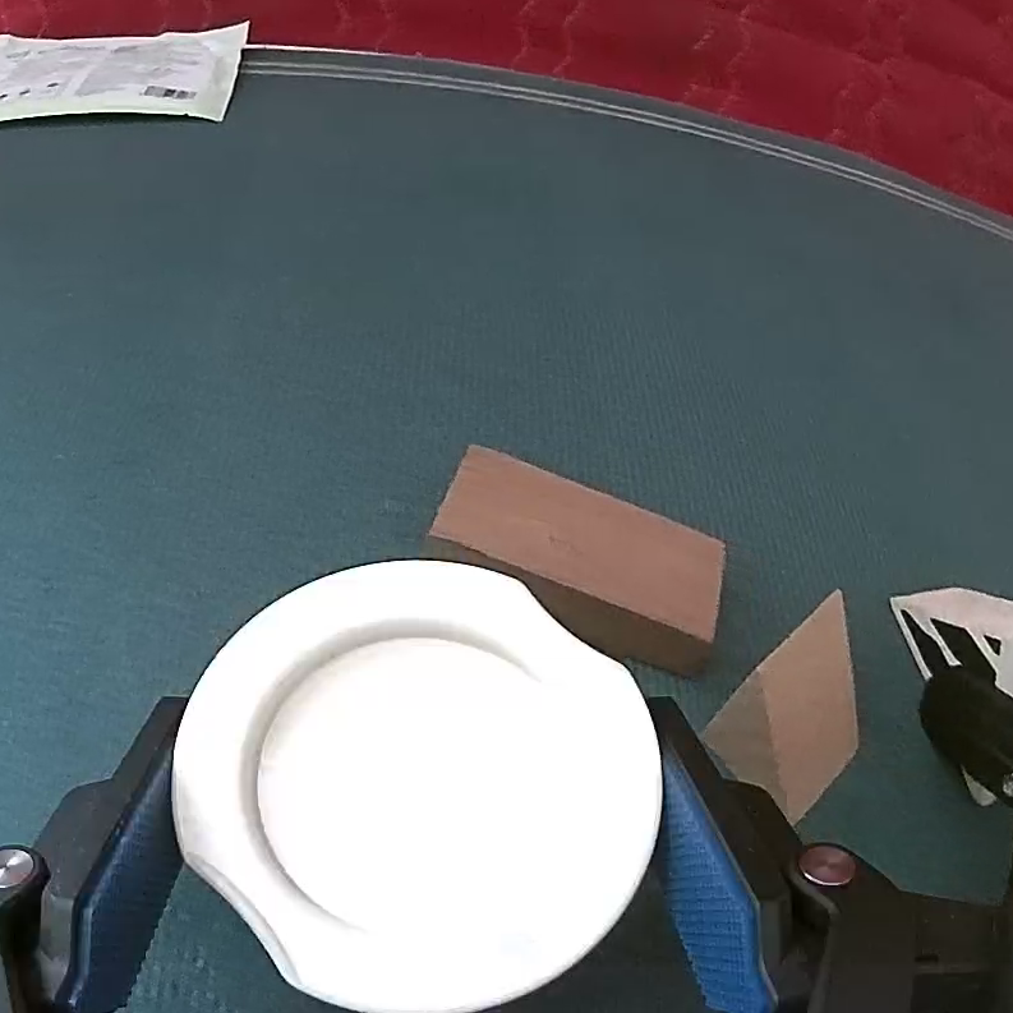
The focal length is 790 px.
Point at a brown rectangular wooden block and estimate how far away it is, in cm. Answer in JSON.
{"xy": [580, 558], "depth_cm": 15.2}
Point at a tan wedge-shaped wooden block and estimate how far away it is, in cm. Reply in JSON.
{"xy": [795, 705], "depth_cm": 12.8}
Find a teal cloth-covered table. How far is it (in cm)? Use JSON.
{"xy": [188, 372], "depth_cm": 19.2}
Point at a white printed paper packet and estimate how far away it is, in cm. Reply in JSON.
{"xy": [93, 82], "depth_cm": 29.5}
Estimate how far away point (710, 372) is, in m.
0.224
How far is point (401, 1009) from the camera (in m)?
0.082
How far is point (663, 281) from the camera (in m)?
0.252
